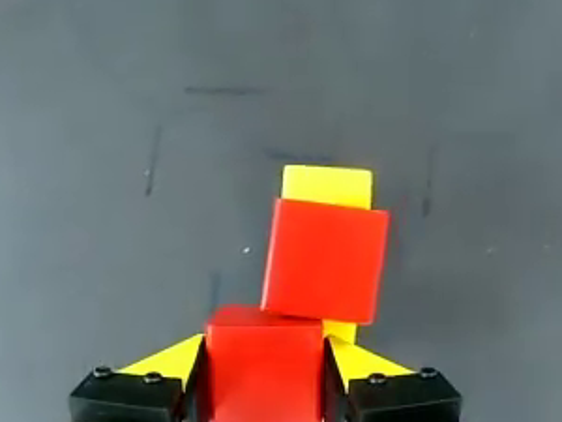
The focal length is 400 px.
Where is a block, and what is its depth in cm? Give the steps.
Location: (325, 246)
Endpoints: (268, 253), (381, 269)
Size in pixels = sqrt((381 - 268)^2 + (269 - 253)^2) = 114 px
True size ≈ 3.0 cm
Depth = focal length * true size / size in pixels = 400 * 3.0 / 114 = 10.5 cm
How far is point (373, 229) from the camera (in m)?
0.100
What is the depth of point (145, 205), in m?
0.228
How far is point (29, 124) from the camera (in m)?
0.243
